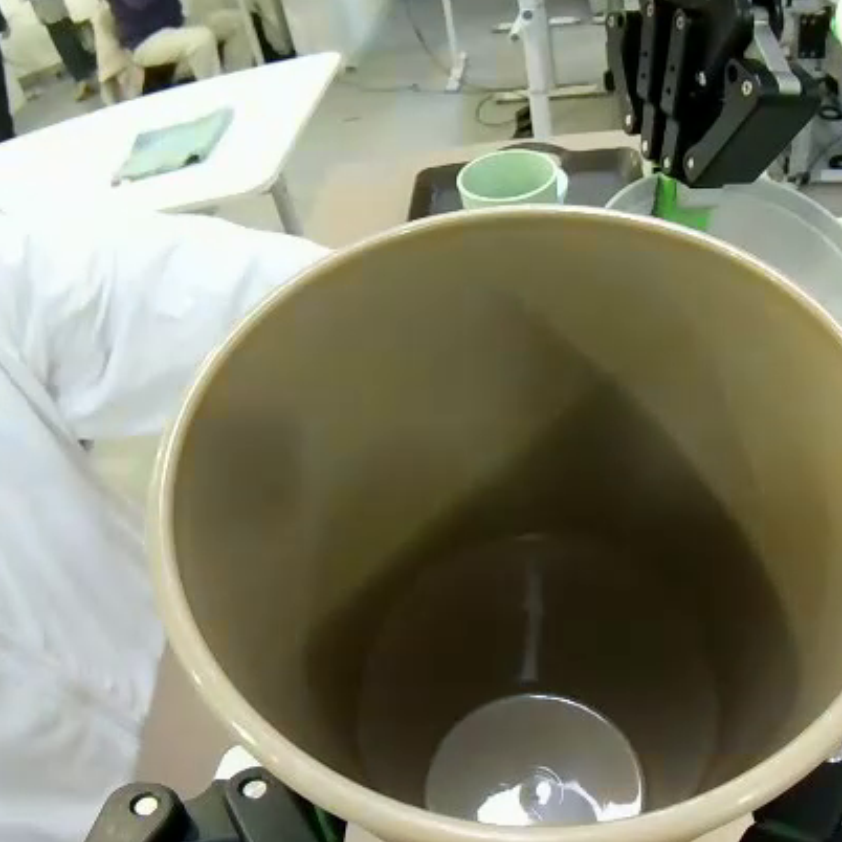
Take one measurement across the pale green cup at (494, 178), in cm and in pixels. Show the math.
Real span ~ 9.2 cm
Edge pixels: (457, 181), (564, 175)
Span in the image = sqrt((564 - 457)**2 + (181 - 175)**2) = 107 px
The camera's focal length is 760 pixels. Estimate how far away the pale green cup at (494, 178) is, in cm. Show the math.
Distance = focal length * real span / span in the image = 760 * 9.2 / 107 = 65.3 cm
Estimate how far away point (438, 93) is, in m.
3.566
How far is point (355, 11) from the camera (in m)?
4.217
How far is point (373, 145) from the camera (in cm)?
320.8
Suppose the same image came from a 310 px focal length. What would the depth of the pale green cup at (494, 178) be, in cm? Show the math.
Distance = focal length * real span / span in the image = 310 * 9.2 / 107 = 26.7 cm
